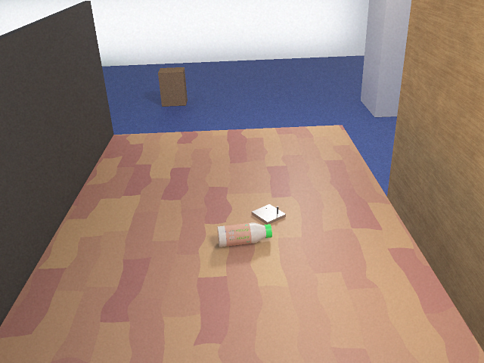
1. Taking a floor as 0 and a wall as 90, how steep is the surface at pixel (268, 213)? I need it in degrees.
0
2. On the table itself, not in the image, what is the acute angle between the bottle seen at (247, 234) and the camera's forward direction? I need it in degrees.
82
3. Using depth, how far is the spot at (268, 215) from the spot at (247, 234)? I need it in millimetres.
130
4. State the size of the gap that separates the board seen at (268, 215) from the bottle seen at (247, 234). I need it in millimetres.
45
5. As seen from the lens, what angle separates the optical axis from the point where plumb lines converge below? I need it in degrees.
63
